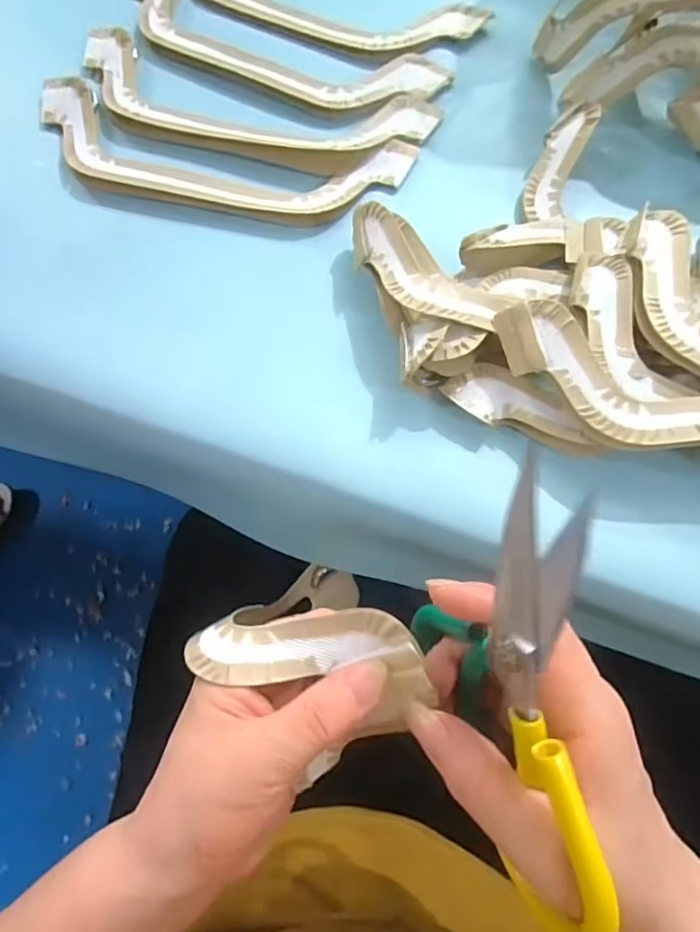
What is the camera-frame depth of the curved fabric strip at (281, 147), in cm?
40.8
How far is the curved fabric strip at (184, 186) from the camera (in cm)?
39.6
